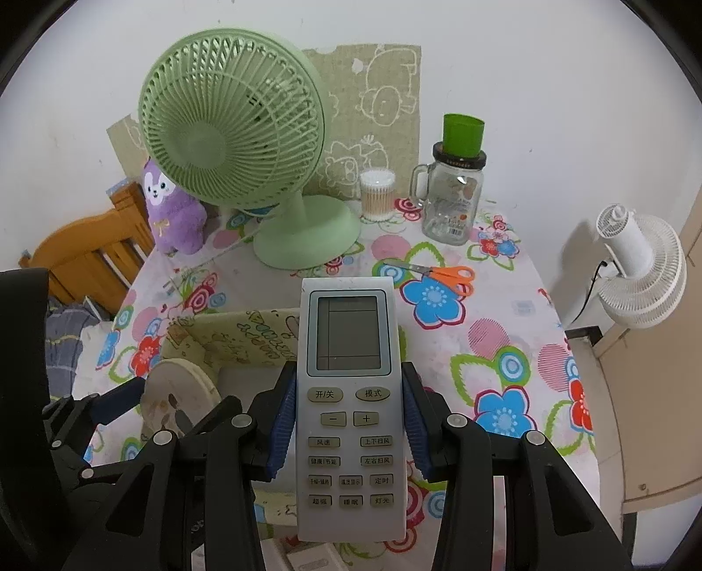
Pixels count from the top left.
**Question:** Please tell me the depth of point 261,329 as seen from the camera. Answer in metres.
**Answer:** about 0.218 metres

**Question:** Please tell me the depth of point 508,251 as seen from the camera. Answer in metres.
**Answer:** about 0.363 metres

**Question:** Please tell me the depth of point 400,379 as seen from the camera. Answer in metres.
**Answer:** about 0.105 metres

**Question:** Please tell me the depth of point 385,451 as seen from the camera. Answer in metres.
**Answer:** about 0.092 metres

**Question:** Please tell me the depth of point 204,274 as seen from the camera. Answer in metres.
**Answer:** about 0.391 metres

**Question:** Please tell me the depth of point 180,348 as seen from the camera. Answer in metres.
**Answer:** about 0.212 metres

